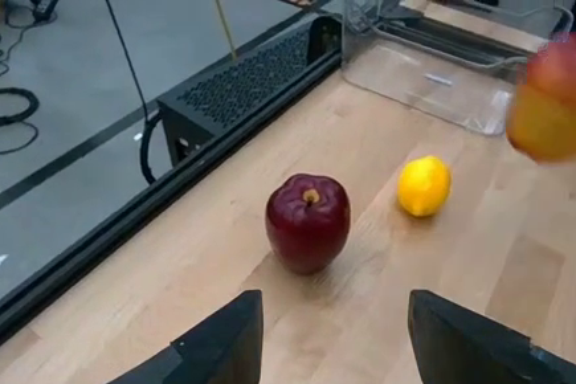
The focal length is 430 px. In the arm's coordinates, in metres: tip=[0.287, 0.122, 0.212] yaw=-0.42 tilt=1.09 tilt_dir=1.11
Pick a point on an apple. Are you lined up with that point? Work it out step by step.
Apple: pixel (307, 211)
Going straight down, the gripper lands: below the picture
Error right in the picture ≈ 0.008 m
Error up in the picture ≈ 0.179 m
Picture right, in the arm's axes = (cos(yaw), sin(yaw)) = (cos(-0.42), sin(-0.42)) = (0.913, -0.408)
Picture up, in the arm's axes = (-sin(yaw), cos(yaw)) = (0.408, 0.913)
Move = error right * picture right + error up * picture up = 0.008 * (0.913, -0.408) + 0.179 * (0.408, 0.913) = (0.080, 0.160) m
Goal = tip + move = (0.287, 0.122) + (0.080, 0.160) = (0.367, 0.282) m
Distance to move = sqrt(0.080^2 + 0.160^2) = 0.179 m
Lined up (within 0.02 m)? 0.179 >= 0.02, so no
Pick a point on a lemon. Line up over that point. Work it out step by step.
Lemon: pixel (424, 176)
Going straight down, the gripper lands: below the picture
Error right in the picture ≈ 0.124 m
Error up in the picture ≈ 0.264 m
Picture right, in the arm's axes = (cos(yaw), sin(yaw)) = (cos(-0.42), sin(-0.42)) = (0.913, -0.408)
Picture up, in the arm's axes = (-sin(yaw), cos(yaw)) = (0.408, 0.913)
Move = error right * picture right + error up * picture up = 0.124 * (0.913, -0.408) + 0.264 * (0.408, 0.913) = (0.221, 0.190) m
Goal = tip + move = (0.287, 0.122) + (0.221, 0.190) = (0.508, 0.312) m
Distance to move = sqrt(0.221^2 + 0.190^2) = 0.291 m
Lined up already (within 0.02 m)? 0.291 >= 0.02, so no
